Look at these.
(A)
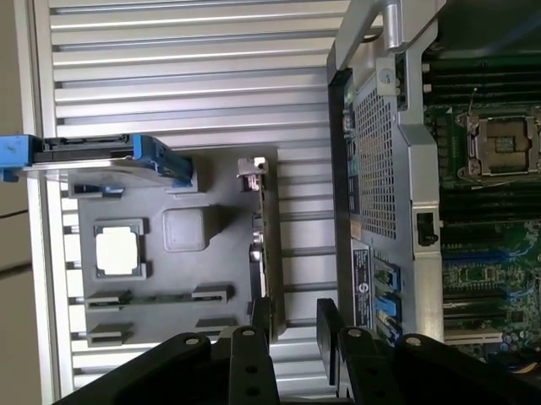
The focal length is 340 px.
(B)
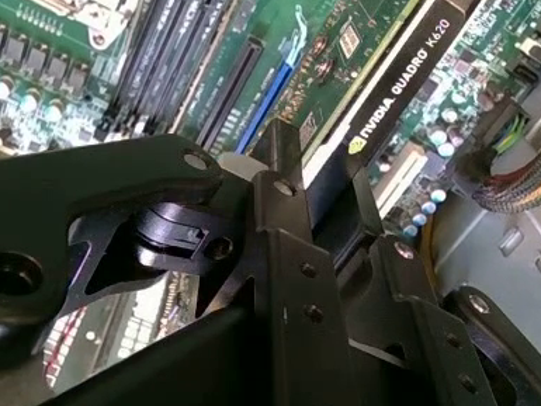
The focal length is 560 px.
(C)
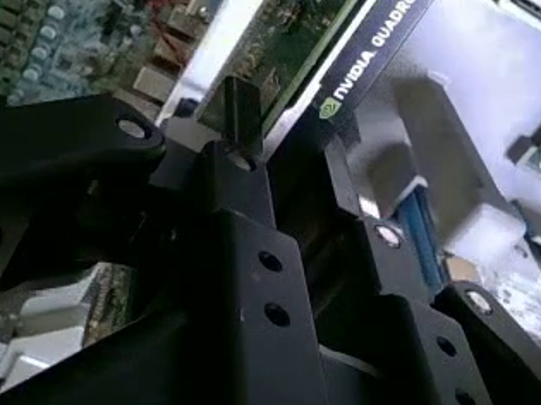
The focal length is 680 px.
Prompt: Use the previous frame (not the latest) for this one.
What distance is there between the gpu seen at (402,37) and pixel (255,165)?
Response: Approximately 4.4 centimetres.

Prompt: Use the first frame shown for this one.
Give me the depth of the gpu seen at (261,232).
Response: Roughly 28.5 centimetres from the viewpoint.

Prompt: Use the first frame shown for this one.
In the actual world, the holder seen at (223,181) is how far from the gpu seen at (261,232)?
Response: ~9.6 centimetres

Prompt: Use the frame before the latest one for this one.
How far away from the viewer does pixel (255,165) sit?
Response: The depth is 13.2 centimetres.

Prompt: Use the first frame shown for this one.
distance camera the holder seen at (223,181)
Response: 35.7 centimetres from the camera.

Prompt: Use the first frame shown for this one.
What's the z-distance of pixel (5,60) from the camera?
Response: 100.4 centimetres or so.

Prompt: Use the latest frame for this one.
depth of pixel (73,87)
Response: Pixel (73,87) sits about 38.2 centimetres away.

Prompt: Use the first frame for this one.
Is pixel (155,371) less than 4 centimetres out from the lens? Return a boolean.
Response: False

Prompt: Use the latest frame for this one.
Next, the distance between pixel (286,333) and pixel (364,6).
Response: Straight line: 6.8 centimetres.

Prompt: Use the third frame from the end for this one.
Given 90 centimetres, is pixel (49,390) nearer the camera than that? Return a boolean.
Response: True

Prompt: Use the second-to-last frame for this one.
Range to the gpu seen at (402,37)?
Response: About 12.1 centimetres.

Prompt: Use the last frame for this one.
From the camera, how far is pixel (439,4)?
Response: Roughly 37.8 centimetres.

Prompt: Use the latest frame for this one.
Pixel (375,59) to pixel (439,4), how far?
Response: Around 27.5 centimetres.

